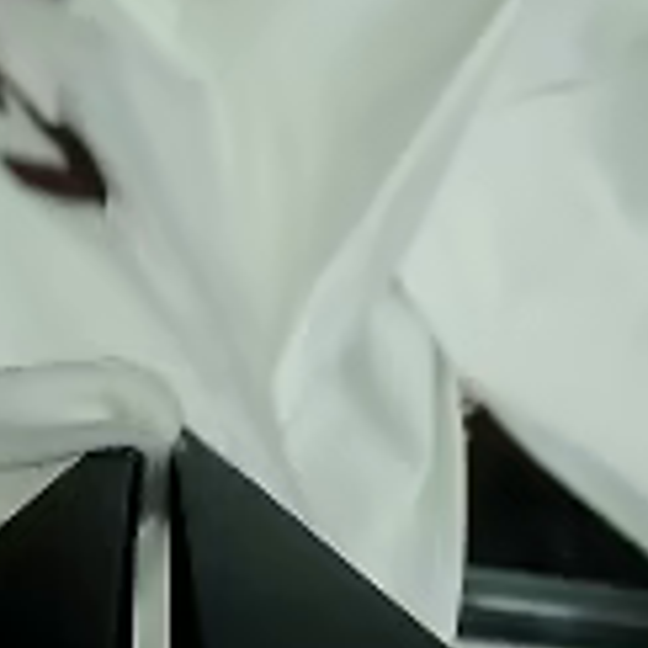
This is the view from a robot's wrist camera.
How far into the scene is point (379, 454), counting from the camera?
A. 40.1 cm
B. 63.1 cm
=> A.
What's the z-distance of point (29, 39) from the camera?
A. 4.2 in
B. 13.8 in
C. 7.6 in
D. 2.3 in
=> B.
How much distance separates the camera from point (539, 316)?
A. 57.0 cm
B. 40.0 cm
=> B.
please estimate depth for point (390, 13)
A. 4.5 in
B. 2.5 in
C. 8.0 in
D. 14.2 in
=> D.
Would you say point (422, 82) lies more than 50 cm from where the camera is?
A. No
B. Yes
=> A.
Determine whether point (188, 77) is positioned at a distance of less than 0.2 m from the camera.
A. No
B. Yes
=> A.
